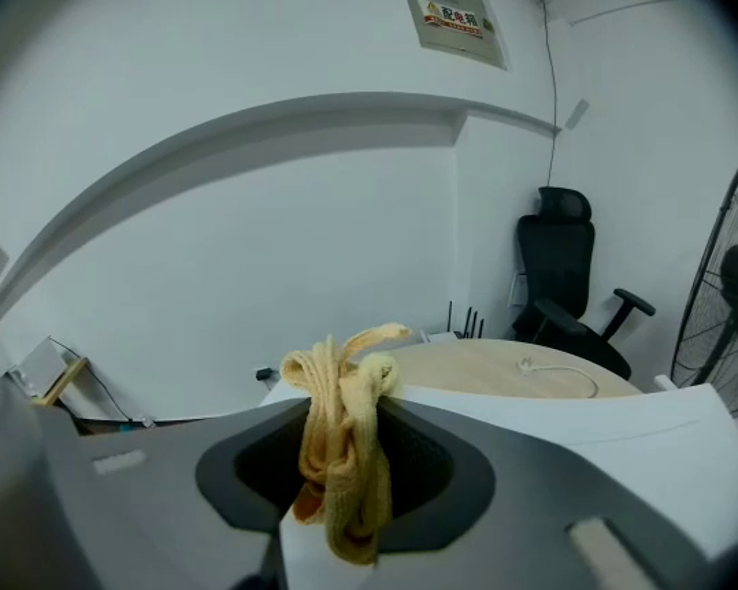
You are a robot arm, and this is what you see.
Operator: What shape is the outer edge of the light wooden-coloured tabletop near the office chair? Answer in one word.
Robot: Curved
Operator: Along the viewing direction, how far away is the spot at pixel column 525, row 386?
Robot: About 394 millimeters
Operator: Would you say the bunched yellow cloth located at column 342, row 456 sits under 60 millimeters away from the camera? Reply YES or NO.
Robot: NO
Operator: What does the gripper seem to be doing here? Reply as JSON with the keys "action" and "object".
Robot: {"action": "holding", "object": "cloth"}
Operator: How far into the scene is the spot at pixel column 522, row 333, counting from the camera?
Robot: About 971 millimeters
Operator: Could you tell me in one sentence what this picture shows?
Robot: A gripper holds a bunched yellow cloth above a white surface in a white-walled room, with a black office chair and part of a fan off to the right.
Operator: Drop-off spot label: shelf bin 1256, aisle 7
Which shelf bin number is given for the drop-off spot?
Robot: The drop-off spot is shelf bin 1256.
